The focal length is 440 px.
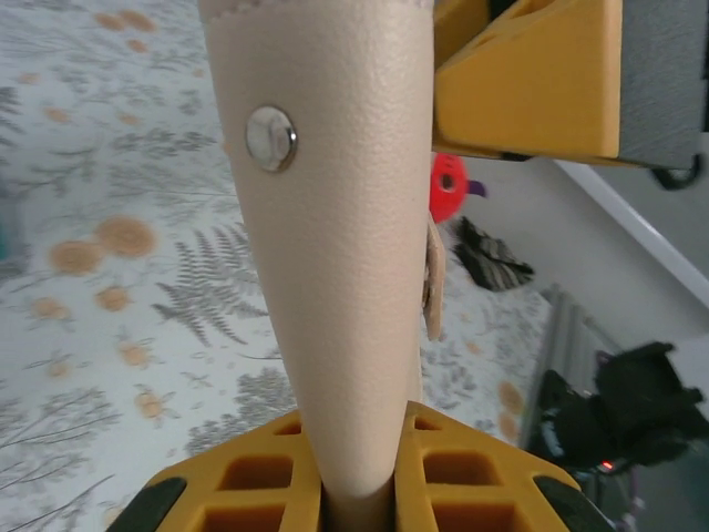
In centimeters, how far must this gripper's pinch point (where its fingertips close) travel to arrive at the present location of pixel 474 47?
8.8

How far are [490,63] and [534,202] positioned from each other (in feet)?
2.158

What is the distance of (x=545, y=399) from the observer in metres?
0.499

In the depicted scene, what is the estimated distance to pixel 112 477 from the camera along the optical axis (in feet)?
0.764

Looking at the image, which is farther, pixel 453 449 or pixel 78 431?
pixel 78 431

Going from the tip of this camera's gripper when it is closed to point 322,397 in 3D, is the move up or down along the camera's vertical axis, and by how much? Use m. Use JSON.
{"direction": "up", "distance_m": 0.018}

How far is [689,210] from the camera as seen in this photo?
618mm

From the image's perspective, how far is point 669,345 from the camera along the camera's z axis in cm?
37.9

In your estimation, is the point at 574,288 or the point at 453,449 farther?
the point at 574,288

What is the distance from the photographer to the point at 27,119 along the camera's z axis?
0.340 meters

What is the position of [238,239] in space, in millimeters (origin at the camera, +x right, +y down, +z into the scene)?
(-99, -23, 390)

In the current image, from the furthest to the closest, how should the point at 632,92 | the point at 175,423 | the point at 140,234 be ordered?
the point at 140,234, the point at 175,423, the point at 632,92

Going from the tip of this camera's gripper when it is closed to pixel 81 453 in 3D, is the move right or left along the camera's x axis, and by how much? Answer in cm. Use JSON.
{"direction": "left", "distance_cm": 14.6}

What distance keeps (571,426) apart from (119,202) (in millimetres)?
463

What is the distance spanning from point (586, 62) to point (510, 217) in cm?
67.0

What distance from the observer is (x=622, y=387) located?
0.393 meters

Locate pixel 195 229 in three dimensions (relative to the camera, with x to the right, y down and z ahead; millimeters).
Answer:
(-131, -31, 369)

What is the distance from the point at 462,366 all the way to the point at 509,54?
0.407 metres

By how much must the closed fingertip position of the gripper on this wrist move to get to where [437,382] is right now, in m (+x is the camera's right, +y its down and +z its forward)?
(0.082, 0.078, 0.327)

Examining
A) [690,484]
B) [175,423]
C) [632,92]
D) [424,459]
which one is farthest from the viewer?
[690,484]

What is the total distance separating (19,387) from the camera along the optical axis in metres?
0.234

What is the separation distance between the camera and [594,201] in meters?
0.656

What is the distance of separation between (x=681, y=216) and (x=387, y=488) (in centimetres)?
74.5

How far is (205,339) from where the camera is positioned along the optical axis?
0.313 meters

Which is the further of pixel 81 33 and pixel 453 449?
pixel 81 33

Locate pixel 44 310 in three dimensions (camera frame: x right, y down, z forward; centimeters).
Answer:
(-18.7, 2.7, 26.4)

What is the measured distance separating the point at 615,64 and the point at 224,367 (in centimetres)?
28.6
